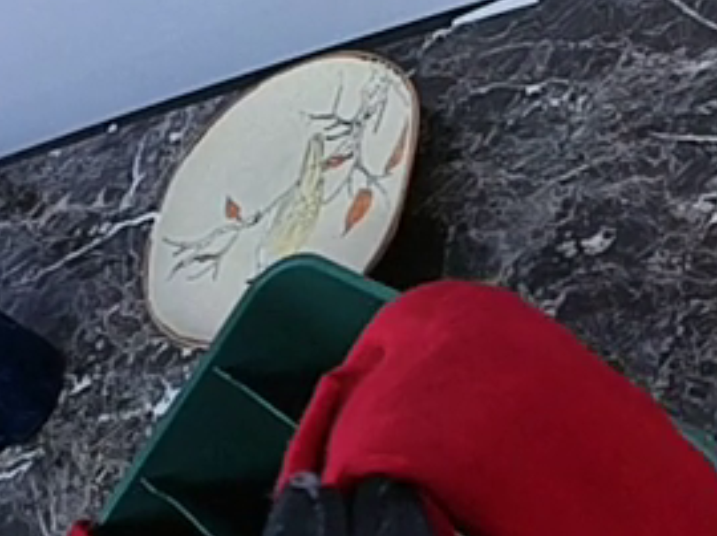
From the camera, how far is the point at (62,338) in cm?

61.8 cm.

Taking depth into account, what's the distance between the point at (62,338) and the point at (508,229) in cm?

33.9 cm.

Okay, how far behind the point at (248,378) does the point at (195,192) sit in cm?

18.6 cm.

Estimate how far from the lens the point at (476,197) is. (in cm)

46.4 cm.

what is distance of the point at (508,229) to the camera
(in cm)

44.2 cm.

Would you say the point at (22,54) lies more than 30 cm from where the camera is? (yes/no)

Yes.

